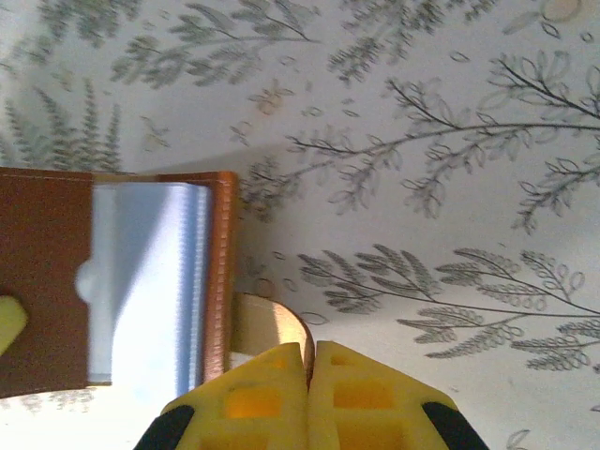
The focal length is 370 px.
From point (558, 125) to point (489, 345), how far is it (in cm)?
6.7

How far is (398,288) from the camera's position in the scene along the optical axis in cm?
12.2

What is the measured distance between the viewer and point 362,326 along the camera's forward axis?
0.13 metres

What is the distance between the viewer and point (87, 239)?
166 mm

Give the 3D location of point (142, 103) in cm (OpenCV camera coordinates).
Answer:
(-7.6, -5.7, 17.1)

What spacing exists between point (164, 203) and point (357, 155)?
0.234 feet

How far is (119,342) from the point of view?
0.522 ft

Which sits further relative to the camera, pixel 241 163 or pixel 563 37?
pixel 241 163

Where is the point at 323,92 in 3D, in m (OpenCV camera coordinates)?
(0.008, -0.048, 0.132)

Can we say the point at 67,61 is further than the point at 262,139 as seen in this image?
Yes

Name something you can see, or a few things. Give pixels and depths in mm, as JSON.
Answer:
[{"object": "tan closing strap", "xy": [267, 323], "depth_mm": 125}]

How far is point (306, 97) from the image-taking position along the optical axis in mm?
135

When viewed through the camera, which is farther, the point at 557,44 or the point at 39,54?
the point at 39,54

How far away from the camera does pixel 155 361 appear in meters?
0.14

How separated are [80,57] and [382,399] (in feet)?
0.71

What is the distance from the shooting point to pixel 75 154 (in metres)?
0.19

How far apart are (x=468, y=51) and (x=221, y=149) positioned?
0.317ft

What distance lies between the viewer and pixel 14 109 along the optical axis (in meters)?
0.22
